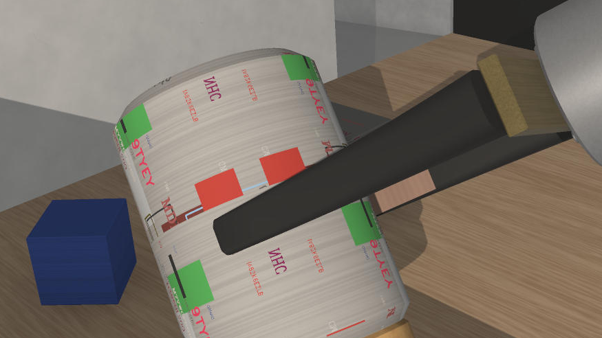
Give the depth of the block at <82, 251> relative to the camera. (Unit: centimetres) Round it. 59cm
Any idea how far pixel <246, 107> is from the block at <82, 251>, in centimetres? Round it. 31cm
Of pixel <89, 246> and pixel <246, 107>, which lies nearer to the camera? pixel <246, 107>
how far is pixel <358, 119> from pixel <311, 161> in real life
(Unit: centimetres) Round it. 37cm
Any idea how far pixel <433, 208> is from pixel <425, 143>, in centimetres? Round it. 46cm
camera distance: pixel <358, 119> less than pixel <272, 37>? yep
